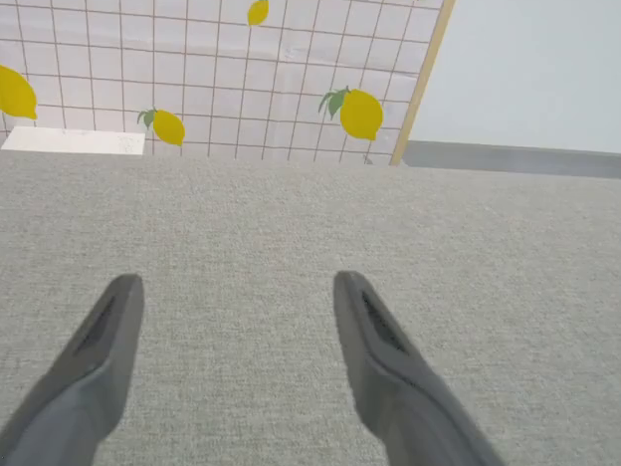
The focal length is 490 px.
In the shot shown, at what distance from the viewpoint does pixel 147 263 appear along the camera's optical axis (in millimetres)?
217

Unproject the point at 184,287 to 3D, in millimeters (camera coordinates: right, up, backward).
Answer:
(-56, -24, -210)

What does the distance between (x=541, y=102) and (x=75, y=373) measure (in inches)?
48.69

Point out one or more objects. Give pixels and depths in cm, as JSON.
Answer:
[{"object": "backdrop", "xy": [32, 23], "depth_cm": 65.2}]

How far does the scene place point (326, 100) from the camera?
32.98 inches

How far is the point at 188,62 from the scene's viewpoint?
2.440ft

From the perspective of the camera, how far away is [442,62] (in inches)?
40.75

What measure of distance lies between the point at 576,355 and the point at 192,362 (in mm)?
165

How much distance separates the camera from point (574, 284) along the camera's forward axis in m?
0.275

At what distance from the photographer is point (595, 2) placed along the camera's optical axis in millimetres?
1040

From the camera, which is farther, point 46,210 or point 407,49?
point 407,49

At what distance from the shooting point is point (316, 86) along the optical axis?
0.821 m

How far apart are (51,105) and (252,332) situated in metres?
0.702

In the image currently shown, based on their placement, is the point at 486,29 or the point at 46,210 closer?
the point at 46,210

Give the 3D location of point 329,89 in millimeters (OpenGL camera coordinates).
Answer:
(28, 238, -829)

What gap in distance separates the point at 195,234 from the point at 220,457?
0.122 meters

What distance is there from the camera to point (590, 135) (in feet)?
4.072

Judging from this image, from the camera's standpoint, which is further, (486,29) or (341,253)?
(486,29)
